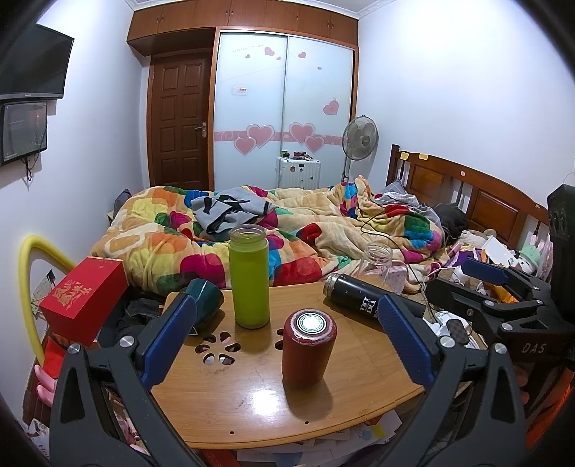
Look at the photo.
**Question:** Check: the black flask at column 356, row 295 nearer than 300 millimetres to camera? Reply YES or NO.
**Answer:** NO

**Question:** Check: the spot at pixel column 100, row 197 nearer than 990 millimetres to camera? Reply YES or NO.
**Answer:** NO

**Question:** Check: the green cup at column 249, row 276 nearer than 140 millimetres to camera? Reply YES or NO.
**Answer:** NO

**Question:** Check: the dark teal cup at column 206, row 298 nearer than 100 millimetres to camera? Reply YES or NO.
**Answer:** NO

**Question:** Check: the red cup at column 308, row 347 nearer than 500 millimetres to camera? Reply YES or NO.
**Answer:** YES

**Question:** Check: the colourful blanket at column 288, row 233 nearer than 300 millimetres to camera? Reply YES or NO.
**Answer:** NO

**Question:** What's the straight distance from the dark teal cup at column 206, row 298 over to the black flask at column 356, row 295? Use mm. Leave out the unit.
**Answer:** 278

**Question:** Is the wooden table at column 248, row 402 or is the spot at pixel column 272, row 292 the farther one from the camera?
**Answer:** spot at pixel column 272, row 292

